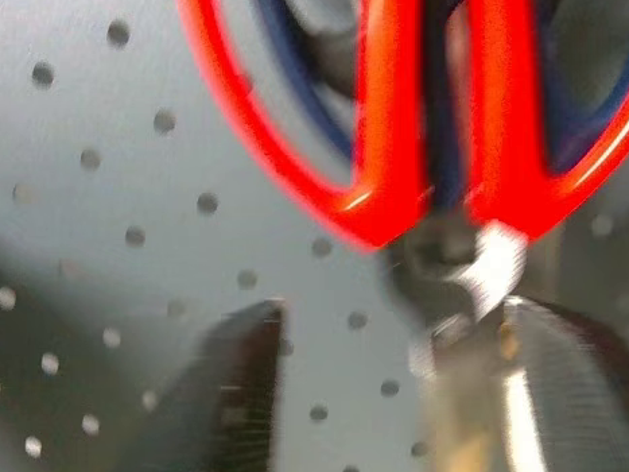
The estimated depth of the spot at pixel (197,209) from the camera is 0.169 meters.
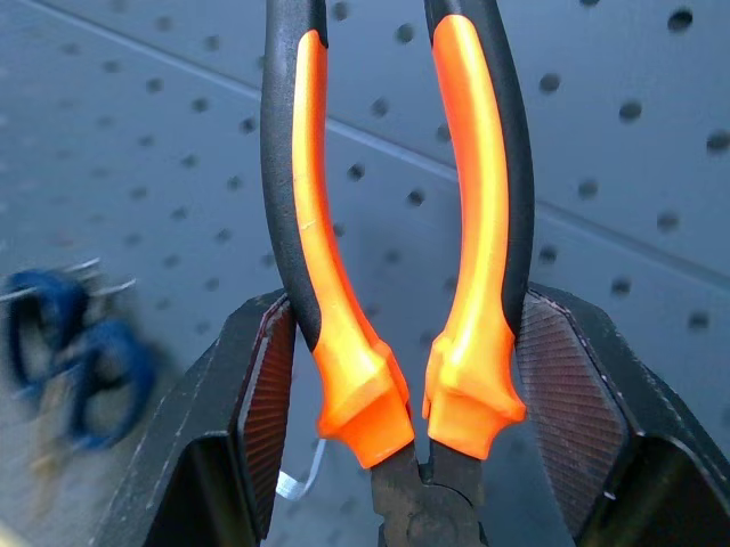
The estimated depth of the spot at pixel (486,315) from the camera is 0.083 meters.
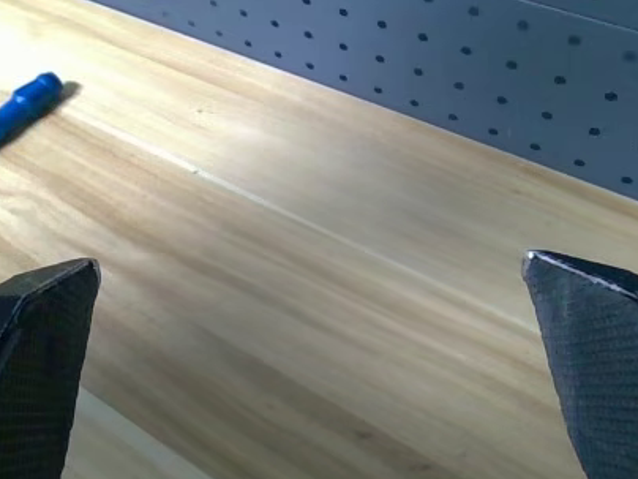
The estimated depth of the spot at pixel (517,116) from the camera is 0.371 meters.
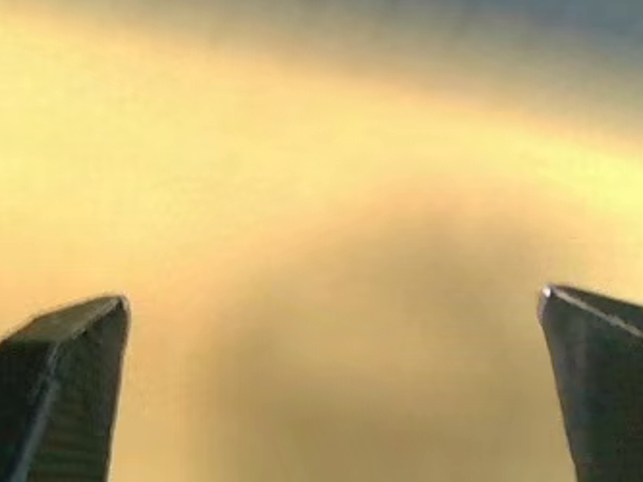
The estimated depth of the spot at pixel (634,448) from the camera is 0.080 meters.
